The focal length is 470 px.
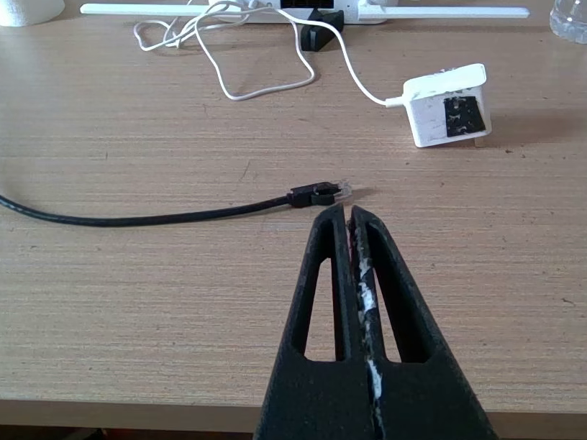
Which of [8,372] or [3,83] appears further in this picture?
[3,83]

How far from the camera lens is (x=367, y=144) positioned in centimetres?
36.2

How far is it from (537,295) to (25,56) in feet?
1.63

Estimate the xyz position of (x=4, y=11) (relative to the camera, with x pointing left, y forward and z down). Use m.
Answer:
(0.305, 0.510, -0.220)

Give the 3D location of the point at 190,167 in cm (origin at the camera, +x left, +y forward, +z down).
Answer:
(7.7, 35.5, -3.9)

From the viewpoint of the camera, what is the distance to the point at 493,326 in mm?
260

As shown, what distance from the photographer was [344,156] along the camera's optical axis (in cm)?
35.5

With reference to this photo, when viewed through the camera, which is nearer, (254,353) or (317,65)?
(254,353)

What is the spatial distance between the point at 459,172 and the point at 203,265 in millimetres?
193

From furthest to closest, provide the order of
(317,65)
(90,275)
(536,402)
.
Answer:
(317,65) → (90,275) → (536,402)

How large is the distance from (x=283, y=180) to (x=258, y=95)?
0.353ft

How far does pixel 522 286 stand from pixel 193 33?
0.39 metres

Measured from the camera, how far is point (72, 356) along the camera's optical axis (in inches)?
10.34

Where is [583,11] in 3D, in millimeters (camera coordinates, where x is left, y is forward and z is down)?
(-274, 438, -197)

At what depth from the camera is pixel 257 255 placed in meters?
0.30

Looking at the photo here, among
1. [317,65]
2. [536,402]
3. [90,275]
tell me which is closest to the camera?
[536,402]

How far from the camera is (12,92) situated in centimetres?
43.1

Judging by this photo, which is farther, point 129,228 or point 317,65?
point 317,65

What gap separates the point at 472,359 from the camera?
247 millimetres

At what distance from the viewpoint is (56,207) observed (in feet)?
1.10

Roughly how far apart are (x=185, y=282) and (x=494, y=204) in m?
0.21

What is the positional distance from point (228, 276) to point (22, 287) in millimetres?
130

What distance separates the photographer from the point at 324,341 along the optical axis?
249mm
